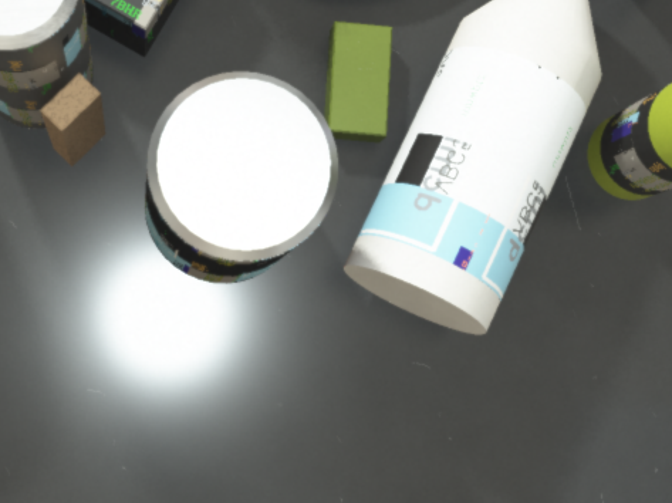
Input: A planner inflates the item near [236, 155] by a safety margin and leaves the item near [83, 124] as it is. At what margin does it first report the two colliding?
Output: 1.1 inches
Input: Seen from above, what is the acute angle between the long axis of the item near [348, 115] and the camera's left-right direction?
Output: 87 deg
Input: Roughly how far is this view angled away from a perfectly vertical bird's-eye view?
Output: 12 deg
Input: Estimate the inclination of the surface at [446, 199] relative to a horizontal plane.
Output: 20 deg
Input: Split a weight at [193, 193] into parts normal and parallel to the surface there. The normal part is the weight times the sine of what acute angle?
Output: 90 deg
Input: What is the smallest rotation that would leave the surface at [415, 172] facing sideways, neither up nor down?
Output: 38 deg
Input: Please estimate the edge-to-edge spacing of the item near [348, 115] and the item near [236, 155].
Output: 0.9 inches
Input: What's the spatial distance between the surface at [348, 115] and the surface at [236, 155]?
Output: 4.7 inches
